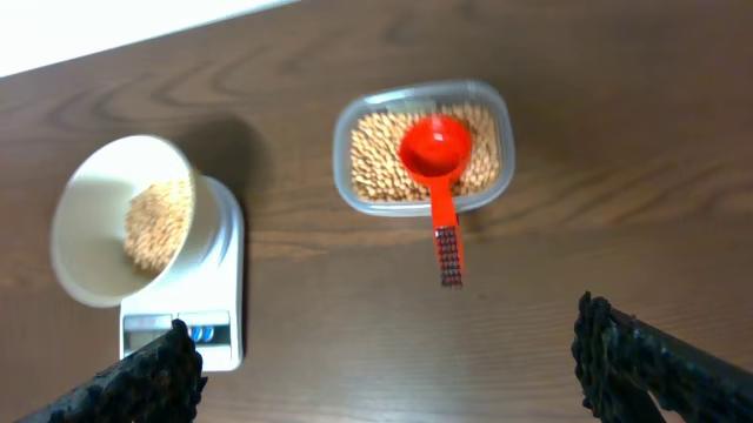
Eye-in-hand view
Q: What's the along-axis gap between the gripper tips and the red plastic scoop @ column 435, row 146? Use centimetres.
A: 27.1 cm.
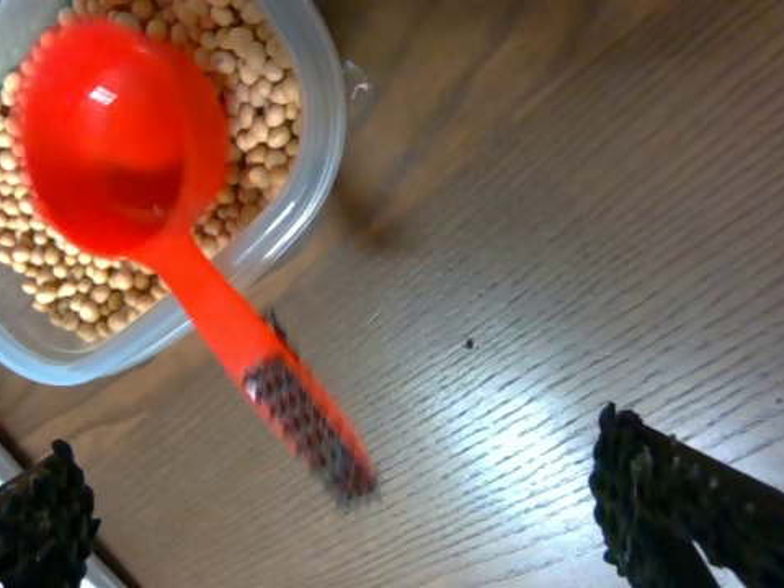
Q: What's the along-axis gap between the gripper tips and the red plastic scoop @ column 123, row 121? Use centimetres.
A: 9.3 cm.
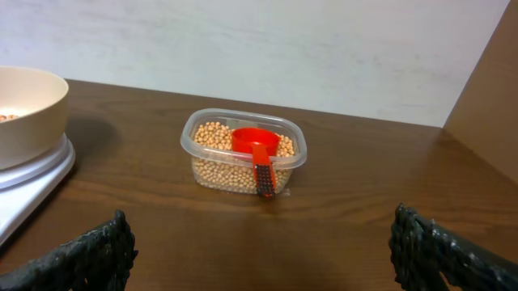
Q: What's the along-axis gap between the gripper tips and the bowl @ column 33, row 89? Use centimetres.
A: 25.8 cm.
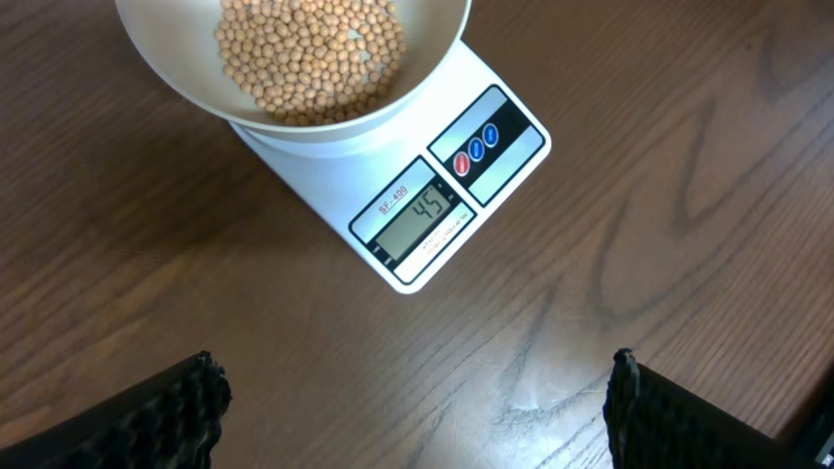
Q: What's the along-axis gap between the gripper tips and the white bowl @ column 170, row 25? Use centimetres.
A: 17.3 cm.
